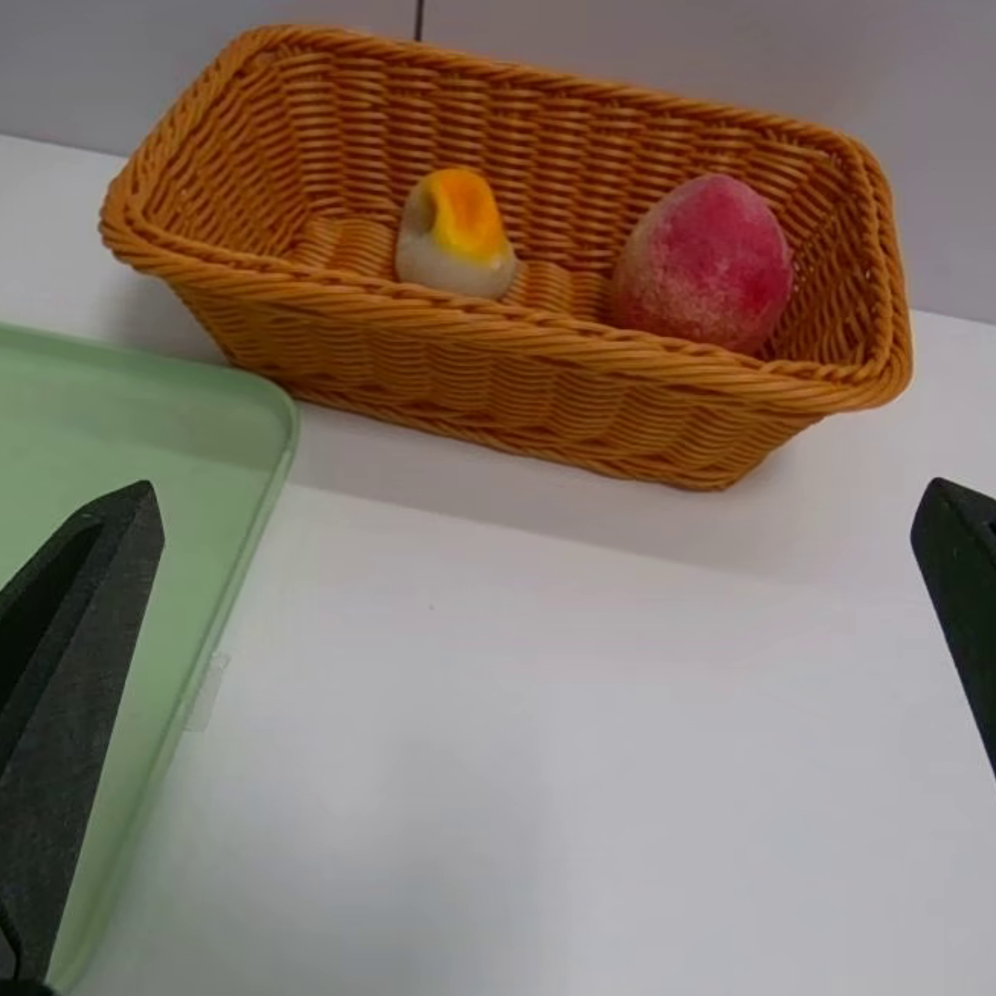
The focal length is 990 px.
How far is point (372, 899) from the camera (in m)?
0.291
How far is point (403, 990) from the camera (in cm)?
27.5
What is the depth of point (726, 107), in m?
0.446
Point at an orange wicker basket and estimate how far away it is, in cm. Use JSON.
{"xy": [322, 116], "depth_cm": 47.3}
